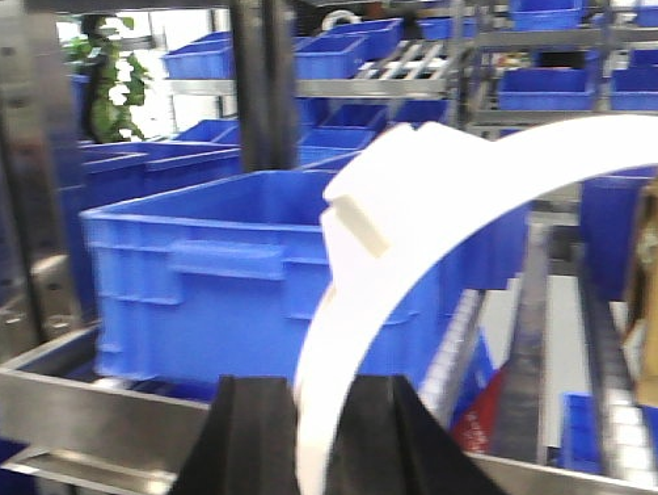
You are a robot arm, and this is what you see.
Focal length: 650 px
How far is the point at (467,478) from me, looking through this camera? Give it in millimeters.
That's 84 millimetres.
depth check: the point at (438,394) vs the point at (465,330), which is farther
It would be the point at (465,330).
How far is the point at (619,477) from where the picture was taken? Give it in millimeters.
It's roughly 496 millimetres from the lens.
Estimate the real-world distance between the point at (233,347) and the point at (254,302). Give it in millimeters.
~50 millimetres
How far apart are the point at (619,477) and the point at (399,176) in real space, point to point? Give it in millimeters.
They're about 466 millimetres apart.
